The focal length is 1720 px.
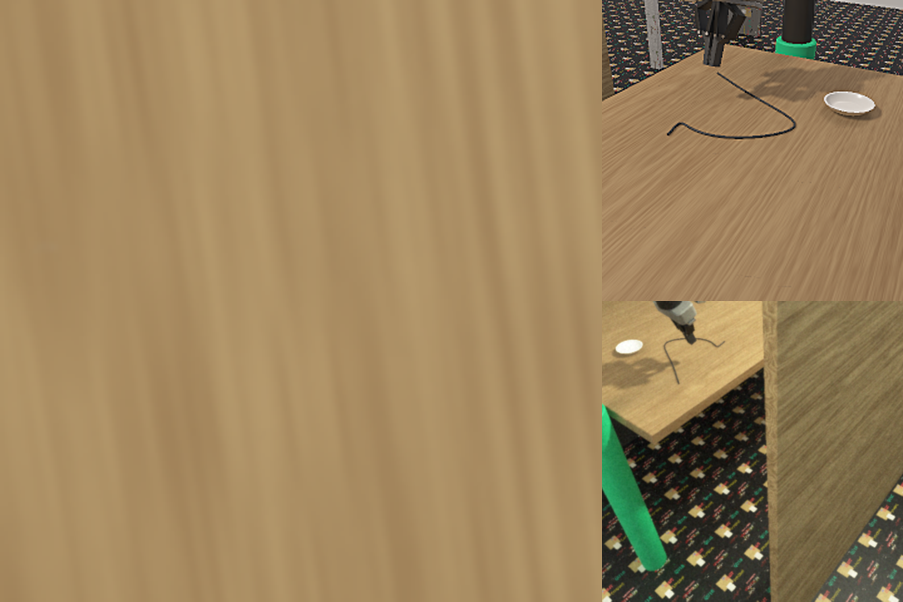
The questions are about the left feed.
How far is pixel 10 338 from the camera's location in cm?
16.1

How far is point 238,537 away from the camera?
0.528 feet

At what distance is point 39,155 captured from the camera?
160mm

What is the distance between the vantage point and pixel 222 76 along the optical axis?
0.159 meters
